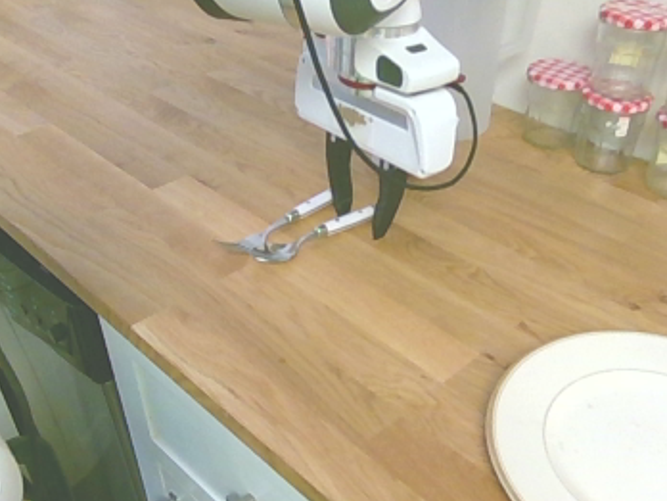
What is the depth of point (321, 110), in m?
0.768
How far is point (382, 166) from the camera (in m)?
0.736
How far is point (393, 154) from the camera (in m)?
0.706
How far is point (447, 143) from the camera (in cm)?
68.4
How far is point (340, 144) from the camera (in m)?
0.779
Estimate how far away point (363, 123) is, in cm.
72.5
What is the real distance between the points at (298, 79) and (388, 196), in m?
0.159
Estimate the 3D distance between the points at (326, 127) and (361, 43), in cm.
12.8
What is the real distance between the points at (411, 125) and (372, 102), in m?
0.056
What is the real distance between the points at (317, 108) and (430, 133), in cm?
15.8
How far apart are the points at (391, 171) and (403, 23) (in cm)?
13.7
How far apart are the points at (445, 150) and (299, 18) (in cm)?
18.2
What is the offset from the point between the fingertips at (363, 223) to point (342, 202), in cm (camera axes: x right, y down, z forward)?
-2.3, -2.4, 1.1
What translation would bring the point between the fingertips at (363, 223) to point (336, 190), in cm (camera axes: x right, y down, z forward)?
-2.9, -3.5, -0.2
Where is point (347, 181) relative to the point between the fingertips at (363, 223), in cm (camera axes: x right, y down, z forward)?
-1.7, -4.6, 0.1
